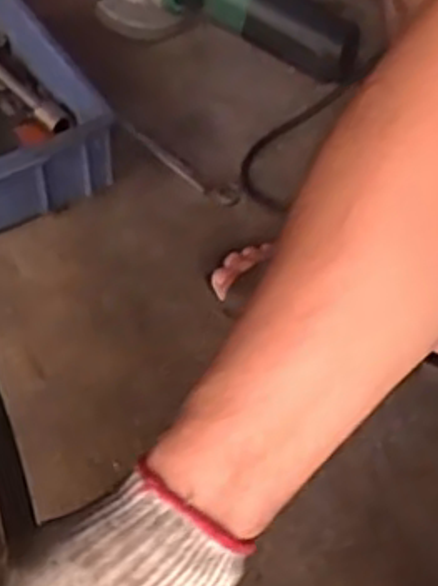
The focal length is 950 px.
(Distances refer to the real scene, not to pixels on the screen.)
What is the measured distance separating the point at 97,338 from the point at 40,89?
32.3 centimetres

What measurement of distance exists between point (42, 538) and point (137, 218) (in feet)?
1.776

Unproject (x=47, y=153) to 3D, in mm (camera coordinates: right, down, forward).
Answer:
(-147, -119, 818)

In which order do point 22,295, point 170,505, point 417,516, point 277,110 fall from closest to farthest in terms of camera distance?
point 170,505 → point 417,516 → point 22,295 → point 277,110

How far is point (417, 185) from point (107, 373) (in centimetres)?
43.2

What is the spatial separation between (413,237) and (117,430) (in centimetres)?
39.8

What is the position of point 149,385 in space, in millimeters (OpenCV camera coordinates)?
(-57, 75, 762)

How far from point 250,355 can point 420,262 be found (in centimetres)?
7.8

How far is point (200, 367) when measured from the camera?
2.565ft

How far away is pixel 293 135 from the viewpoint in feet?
3.168

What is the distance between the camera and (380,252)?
1.287ft

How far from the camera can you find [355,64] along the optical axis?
99.2cm

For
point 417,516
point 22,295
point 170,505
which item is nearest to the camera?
point 170,505

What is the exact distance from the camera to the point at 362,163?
0.394 metres

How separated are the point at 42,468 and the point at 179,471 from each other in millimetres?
348

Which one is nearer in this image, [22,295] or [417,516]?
[417,516]

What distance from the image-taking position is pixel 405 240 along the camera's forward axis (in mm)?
394

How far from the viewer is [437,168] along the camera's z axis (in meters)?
0.390

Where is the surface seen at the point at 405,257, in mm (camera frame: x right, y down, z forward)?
(75, -14, 394)

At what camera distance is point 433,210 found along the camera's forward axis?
0.394 m

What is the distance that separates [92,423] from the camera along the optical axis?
0.740 m

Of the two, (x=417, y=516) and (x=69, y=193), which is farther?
(x=69, y=193)

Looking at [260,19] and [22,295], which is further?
[260,19]
